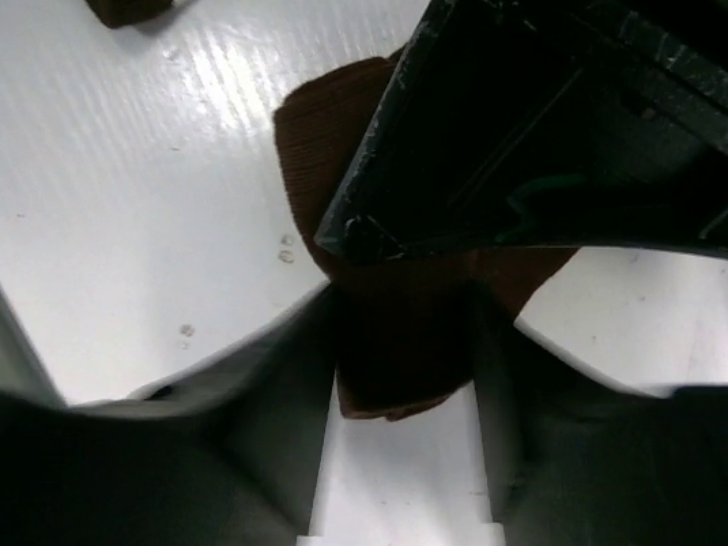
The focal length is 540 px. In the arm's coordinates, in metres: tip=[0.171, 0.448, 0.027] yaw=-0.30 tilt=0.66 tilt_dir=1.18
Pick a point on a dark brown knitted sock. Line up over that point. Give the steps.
Dark brown knitted sock: pixel (403, 358)
Going straight down, the gripper lands at: (403, 294)
Gap right in the picture ≈ 0.000 m
Gap up in the picture ≈ -0.017 m
Picture right, in the arm's axes = (cos(yaw), sin(yaw)) = (cos(-0.30), sin(-0.30)) = (0.955, -0.296)
Picture up, in the arm's axes = (-sin(yaw), cos(yaw)) = (0.296, 0.955)
Move = gap right · picture right + gap up · picture up = 0.000 · (0.955, -0.296) + (-0.017) · (0.296, 0.955) = (-0.005, -0.016) m
New position = tip + move = (0.171, 0.448) + (-0.005, -0.016) = (0.166, 0.432) m
Distance to move = √((-0.005)² + (-0.016)²) = 0.017 m
Lined up before the move (within 0.02 m)? 0.017 < 0.02, so yes
